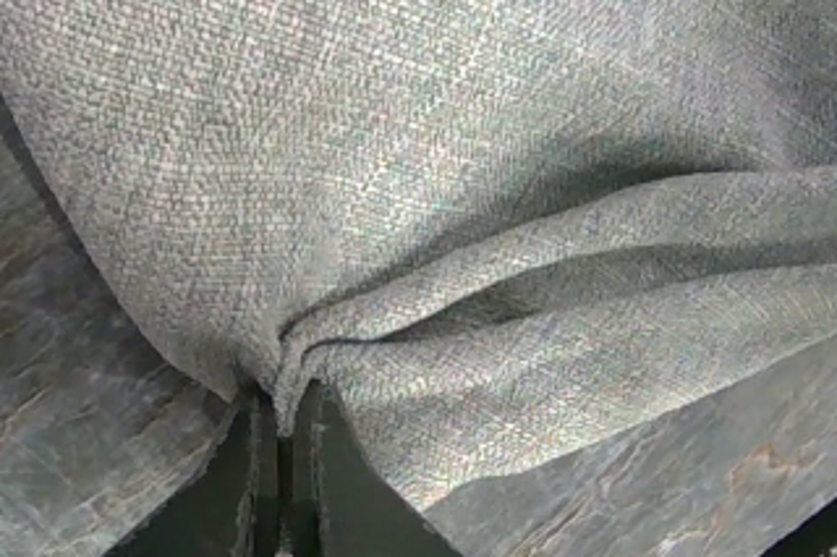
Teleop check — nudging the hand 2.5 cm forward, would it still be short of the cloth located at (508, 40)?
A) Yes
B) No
A
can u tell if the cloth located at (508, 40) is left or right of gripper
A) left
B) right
B
